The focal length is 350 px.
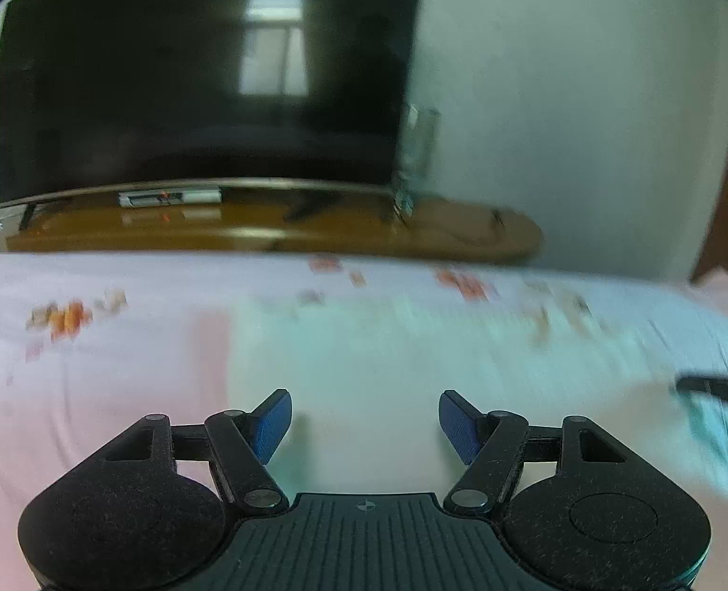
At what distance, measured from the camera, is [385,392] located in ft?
0.71

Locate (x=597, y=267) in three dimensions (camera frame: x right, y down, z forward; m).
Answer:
(0.973, -0.129, 1.253)

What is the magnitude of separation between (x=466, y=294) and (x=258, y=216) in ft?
1.74

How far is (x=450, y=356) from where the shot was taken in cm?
25.8

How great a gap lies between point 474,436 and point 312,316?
18.9 centimetres

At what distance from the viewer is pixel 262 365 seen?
22.1 centimetres

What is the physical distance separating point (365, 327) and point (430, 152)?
2.556 feet

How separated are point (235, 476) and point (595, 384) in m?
0.29

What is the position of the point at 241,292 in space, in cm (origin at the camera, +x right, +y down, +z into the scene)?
(-10.7, -0.3, 29.7)

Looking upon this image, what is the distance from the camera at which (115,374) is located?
0.19 m

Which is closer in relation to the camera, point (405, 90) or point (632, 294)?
point (632, 294)

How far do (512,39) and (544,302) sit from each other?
965 millimetres

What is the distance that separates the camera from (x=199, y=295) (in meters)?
0.28

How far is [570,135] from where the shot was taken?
988 millimetres

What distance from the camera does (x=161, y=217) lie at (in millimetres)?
708

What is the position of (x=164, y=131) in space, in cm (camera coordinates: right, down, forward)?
(-44.8, -37.5, 64.7)

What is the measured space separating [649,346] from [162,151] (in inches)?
37.55

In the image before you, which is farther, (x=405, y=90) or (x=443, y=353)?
(x=405, y=90)

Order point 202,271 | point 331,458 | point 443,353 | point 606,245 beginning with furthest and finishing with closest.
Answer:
point 606,245
point 202,271
point 443,353
point 331,458

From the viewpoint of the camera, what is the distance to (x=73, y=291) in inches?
10.13

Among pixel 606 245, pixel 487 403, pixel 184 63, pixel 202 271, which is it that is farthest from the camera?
pixel 606 245

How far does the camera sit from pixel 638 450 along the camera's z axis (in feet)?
0.59

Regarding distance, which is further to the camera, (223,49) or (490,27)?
(490,27)
